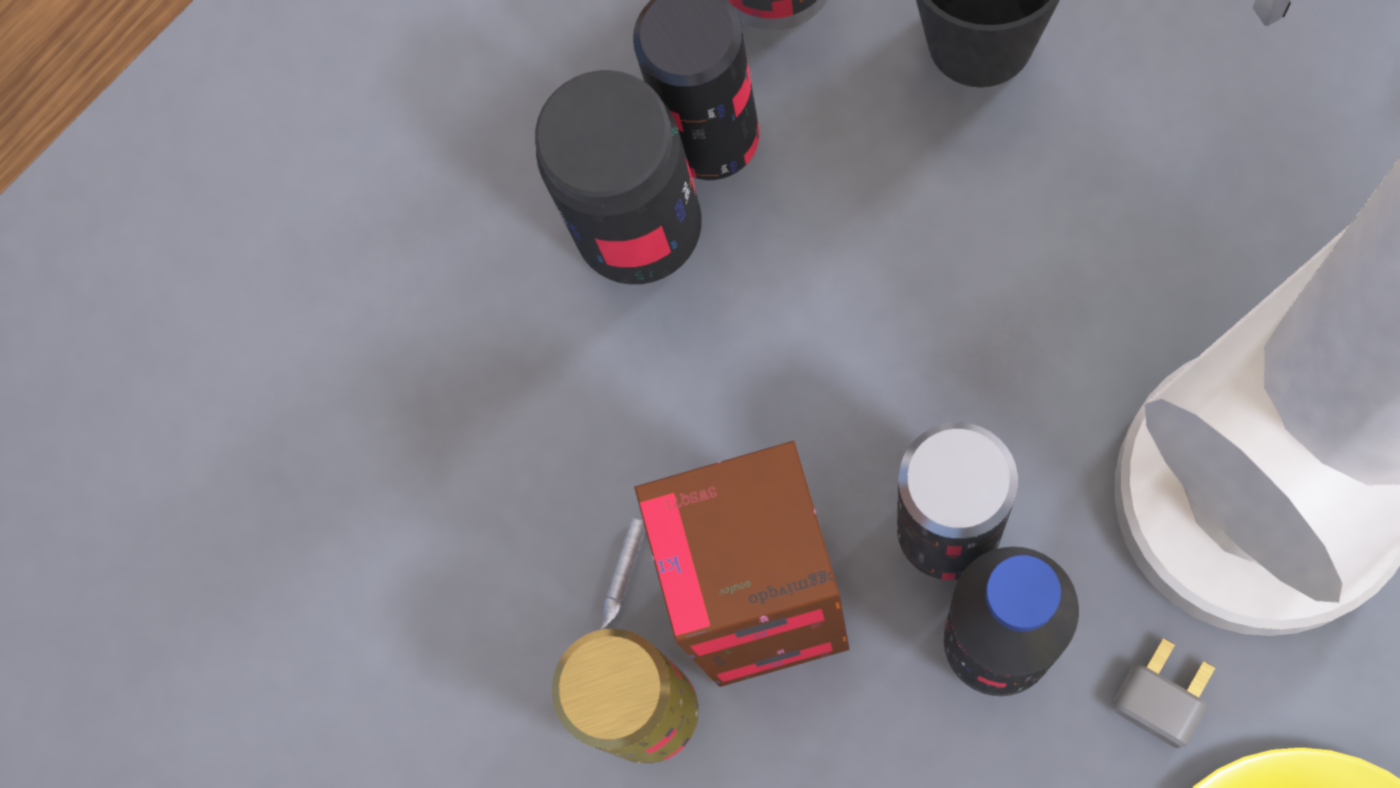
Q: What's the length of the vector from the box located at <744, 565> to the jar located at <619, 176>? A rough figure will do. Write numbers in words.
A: Two hundred sixteen millimetres
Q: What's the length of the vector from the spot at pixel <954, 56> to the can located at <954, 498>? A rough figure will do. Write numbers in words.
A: Two hundred sixty-nine millimetres
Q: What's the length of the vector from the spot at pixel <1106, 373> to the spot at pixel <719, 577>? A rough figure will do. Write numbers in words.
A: Three hundred five millimetres
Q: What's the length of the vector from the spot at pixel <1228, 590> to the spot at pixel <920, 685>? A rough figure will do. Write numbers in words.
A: One hundred fifty-nine millimetres
